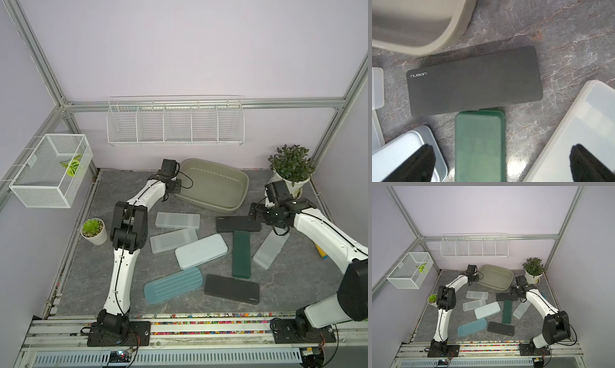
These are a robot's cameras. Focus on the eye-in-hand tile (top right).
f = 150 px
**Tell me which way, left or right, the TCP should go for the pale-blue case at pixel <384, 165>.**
left

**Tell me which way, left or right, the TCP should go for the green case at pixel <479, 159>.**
left

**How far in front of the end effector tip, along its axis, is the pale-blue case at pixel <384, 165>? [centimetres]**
7.5

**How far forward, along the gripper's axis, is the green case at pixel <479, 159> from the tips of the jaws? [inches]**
2.6

